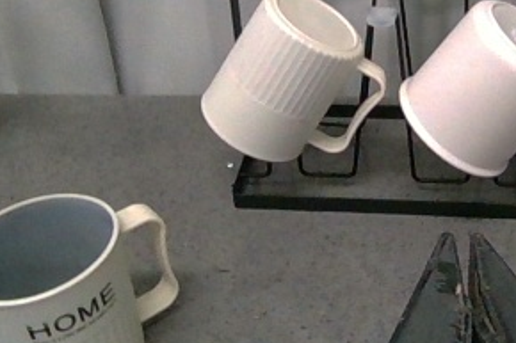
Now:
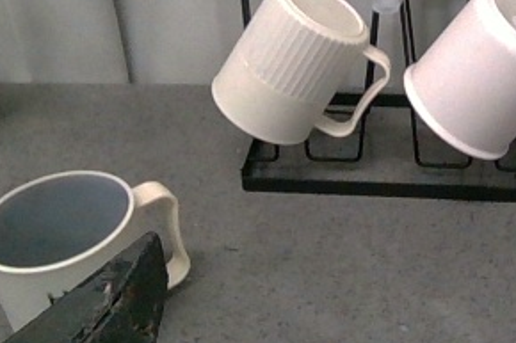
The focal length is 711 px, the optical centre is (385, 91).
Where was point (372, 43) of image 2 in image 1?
[367, 57]
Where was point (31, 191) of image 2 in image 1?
[10, 216]
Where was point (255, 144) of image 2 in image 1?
[246, 160]
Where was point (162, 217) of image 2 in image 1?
[149, 241]
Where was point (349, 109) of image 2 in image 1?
[344, 121]
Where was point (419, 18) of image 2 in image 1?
[415, 26]
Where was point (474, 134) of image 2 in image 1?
[471, 151]
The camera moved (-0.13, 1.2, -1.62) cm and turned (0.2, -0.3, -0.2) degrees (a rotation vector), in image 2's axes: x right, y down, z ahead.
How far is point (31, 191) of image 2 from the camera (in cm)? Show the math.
In image 1: (10, 216)
Lens distortion: small
Corrected for the turn = (10, 216) rotated by (-0.2, 0.3, 0.2) degrees = (14, 217)
Shift in y = 217 - 191 = 26 px
Pixels from centre = 217 - 91 = 126 px
Depth = (focal length * move down - pixels from centre * move ahead) / shift = (711 * 1.2 - 126 * (-1.62)) / 26 = (853.2 - (-204.12)) / 26 = 1057.32 / 26 = 40.7 cm
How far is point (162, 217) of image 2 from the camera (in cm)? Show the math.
In image 1: (149, 241)
Lens distortion: small
Corrected for the turn = (149, 241) rotated by (-0.2, 0.3, 0.2) degrees = (152, 243)
Shift in y = 243 - 217 = 26 px
Pixels from centre = 243 - 91 = 152 px
Depth = (focal length * move down - pixels from centre * move ahead) / shift = (711 * 1.2 - 152 * (-1.62)) / 26 = (853.2 - (-246.24)) / 26 = 1099.44 / 26 = 42.3 cm
